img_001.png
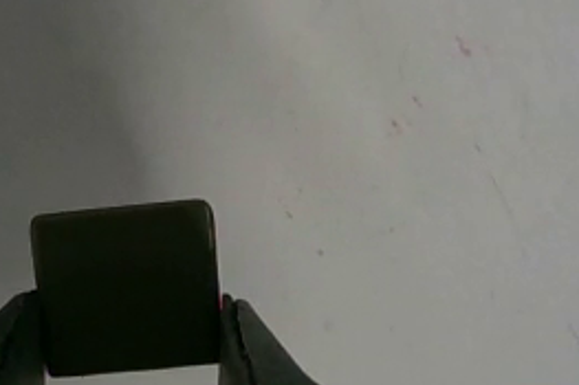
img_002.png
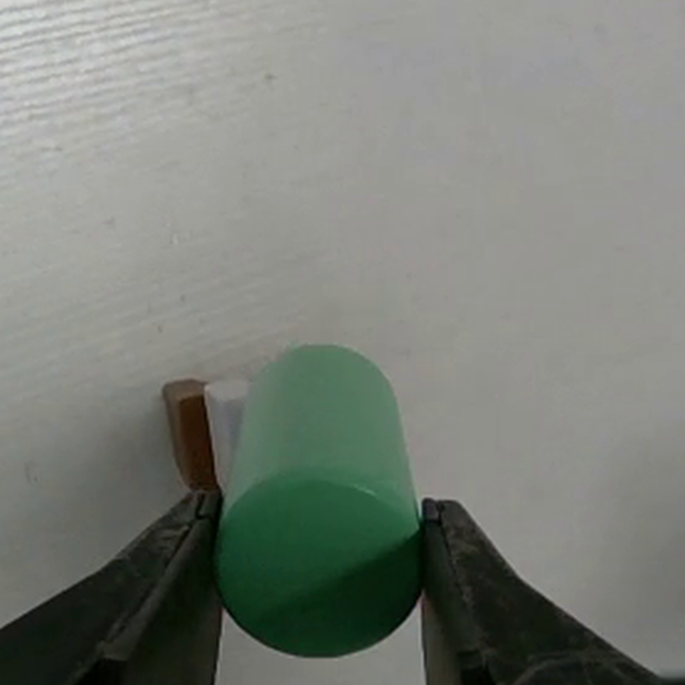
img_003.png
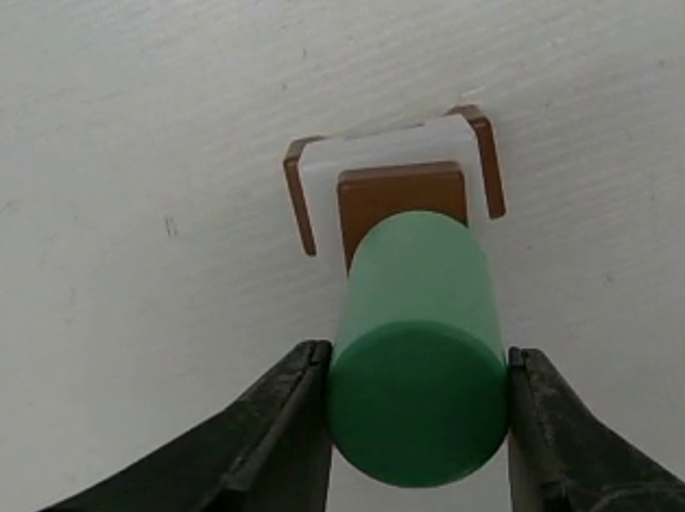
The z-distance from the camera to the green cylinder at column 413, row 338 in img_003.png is 5.2 inches.
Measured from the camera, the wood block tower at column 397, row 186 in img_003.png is 7.9 inches away.
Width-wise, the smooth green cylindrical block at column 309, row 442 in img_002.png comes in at 1.0 inches.
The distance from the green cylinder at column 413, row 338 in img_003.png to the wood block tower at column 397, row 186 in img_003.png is 2.9 inches.
